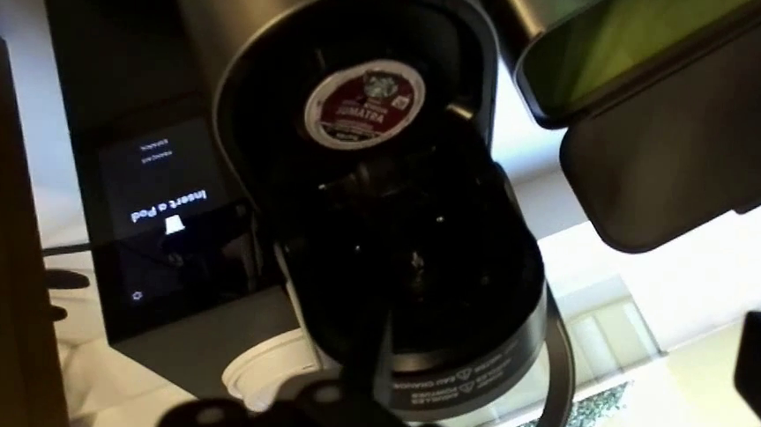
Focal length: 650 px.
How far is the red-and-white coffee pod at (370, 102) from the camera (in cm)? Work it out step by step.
True span ≈ 5.2 cm
Edges: (304, 126), (425, 84)
Span in pixels = √((425 - 304)² + (126 - 84)²) = 128 px
Depth = focal length · true span / span in pixels = 650 · 5.2 / 128 = 26.4 cm
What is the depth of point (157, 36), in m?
0.36
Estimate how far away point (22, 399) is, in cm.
36.6
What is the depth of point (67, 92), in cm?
34.8
